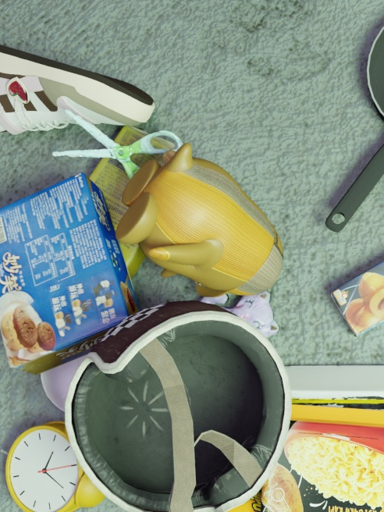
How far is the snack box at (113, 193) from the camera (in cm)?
96.2
